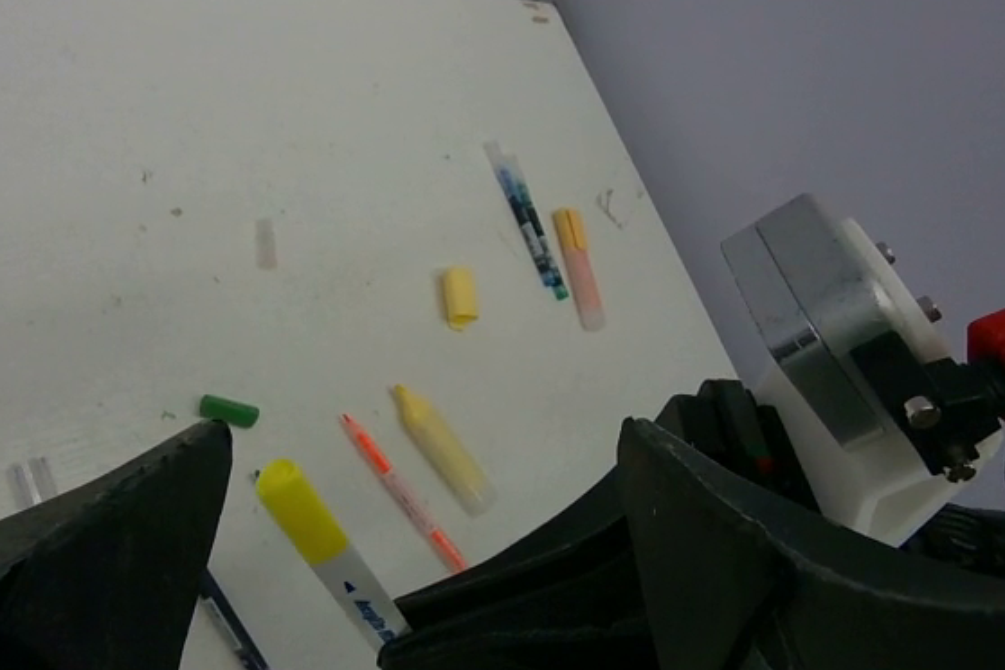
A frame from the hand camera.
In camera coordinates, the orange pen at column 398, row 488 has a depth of 0.439 m.
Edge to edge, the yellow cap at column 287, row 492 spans 0.012 m.
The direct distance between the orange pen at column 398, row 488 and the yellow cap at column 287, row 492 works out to 0.271 m.
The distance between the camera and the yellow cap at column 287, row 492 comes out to 0.176 m.
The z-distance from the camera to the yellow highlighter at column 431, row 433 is 0.465 m.
